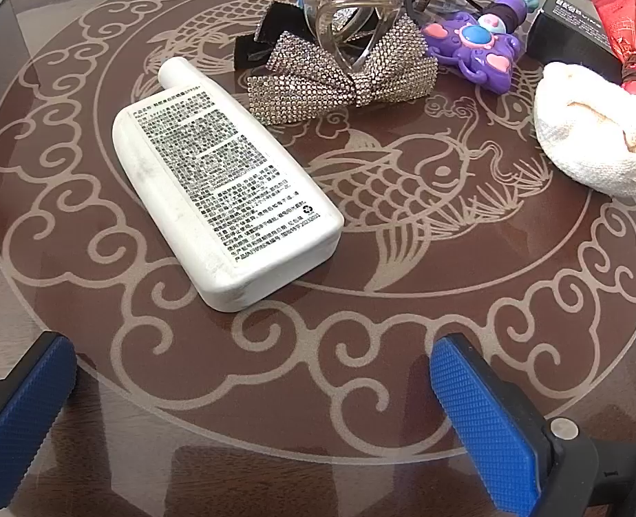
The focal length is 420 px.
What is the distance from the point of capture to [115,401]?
0.338 feet

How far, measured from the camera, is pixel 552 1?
0.706 feet

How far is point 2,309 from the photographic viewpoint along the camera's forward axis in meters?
0.109

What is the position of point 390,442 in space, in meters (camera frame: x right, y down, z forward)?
(0.021, 0.051, 0.109)

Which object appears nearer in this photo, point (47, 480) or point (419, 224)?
point (47, 480)

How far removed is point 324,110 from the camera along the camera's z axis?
164mm

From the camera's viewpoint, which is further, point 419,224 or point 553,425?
point 419,224

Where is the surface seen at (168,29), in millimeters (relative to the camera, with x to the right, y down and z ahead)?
(-79, -125, 196)

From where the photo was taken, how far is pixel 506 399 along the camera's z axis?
0.280ft

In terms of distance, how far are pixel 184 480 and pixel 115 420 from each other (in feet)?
0.082

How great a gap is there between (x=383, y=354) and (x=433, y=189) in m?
0.068

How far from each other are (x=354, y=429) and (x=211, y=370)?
0.043m

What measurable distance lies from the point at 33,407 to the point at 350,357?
0.279 ft

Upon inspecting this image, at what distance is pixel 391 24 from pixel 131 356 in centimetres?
15.2

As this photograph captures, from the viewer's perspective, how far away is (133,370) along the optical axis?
0.109m

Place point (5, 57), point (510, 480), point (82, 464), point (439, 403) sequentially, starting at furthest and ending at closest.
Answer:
point (5, 57) > point (439, 403) > point (82, 464) > point (510, 480)

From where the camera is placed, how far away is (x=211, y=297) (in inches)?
4.42

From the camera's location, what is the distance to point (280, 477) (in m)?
0.101

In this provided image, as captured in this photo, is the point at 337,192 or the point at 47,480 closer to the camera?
the point at 47,480

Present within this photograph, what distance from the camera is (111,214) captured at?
0.133 meters

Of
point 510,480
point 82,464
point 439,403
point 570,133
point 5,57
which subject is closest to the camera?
point 510,480

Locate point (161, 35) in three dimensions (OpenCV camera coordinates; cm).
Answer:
(-8.1, -11.9, 19.2)

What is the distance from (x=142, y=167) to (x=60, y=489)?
0.335ft
